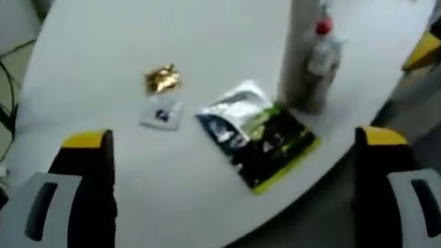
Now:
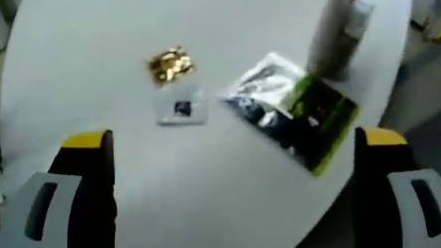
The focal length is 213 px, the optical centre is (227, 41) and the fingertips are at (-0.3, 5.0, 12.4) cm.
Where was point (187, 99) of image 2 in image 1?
[167, 109]
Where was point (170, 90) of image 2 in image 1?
[156, 99]
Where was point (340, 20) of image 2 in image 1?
[303, 56]
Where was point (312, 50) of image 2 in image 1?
[281, 81]
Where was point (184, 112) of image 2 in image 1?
[162, 118]
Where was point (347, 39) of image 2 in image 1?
[311, 75]
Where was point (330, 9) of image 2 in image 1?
[290, 45]
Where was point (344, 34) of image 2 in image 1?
[307, 70]
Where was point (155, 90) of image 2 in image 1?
[144, 98]
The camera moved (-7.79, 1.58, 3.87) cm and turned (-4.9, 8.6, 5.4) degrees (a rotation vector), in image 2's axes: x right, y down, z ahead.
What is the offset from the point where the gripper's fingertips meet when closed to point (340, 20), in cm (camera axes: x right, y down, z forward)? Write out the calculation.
In image 1: (303, 56)
Lens distortion: too large to triangulate
Depth ≈ 22.2 cm
Right of the camera ≈ 13.2 cm
Down from the camera ≈ -2.4 cm
From the fingertips = (right, down, depth) − fingertips = (13.2, -2.4, 22.2) − (-0.3, 5.0, 12.4) = (13.5, -7.4, 9.8) cm
Between the fingers? no
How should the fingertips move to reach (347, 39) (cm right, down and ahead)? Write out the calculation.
In image 1: (311, 75)
Lens distortion: too large to triangulate
Depth ≈ 23.2 cm
Right of the camera ≈ 14.8 cm
Down from the camera ≈ -0.2 cm
From the fingertips = (right, down, depth) − fingertips = (14.8, -0.2, 23.2) − (-0.3, 5.0, 12.4) = (15.1, -5.2, 10.8) cm
Between the fingers? no
